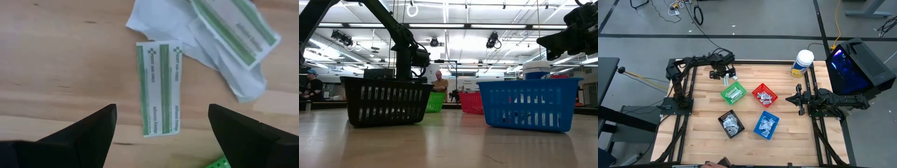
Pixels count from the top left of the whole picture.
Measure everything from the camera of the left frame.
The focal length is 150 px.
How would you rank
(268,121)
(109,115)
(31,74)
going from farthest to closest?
(268,121), (31,74), (109,115)

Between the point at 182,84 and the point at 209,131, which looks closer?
the point at 182,84

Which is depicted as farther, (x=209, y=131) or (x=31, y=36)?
(x=209, y=131)

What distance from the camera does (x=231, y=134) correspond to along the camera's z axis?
0.08m

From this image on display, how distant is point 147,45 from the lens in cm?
11.3

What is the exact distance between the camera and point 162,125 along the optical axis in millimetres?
140

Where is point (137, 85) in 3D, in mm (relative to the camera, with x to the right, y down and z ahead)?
(-11, 0, 126)

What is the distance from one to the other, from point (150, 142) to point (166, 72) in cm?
7.2

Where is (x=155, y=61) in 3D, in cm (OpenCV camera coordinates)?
(0.4, -1.9, 11.8)

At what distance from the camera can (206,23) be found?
104 millimetres

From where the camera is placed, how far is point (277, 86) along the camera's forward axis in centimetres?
13.1

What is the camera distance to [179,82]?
12.5cm

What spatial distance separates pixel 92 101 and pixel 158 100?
0.184ft

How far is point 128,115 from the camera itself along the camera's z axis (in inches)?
5.33

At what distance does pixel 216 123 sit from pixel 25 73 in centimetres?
14.5

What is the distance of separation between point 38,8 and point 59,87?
0.06m

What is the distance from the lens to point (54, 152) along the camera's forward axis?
47 millimetres
